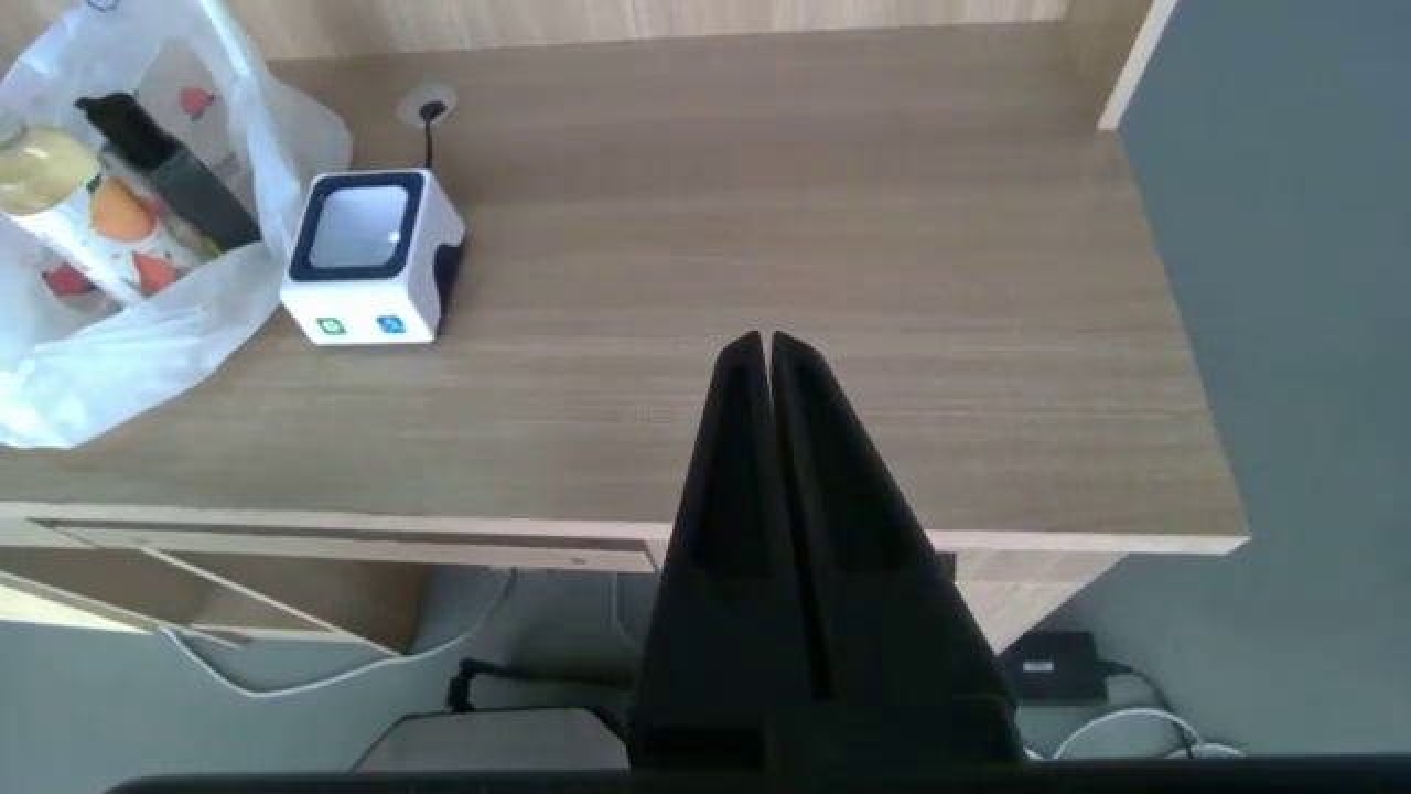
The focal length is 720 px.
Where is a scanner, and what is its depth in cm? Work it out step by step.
Pixel: (369, 261)
Edge pixels: (372, 170), (372, 345)
Size in the image = 345 - 170 = 175 px
Actual size ≈ 12.3 cm
Distance = focal length · actual size / size in the image = 720 · 12.3 / 175 = 50.6 cm
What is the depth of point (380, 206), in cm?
48.9
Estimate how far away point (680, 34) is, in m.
0.632
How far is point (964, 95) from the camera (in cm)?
57.9
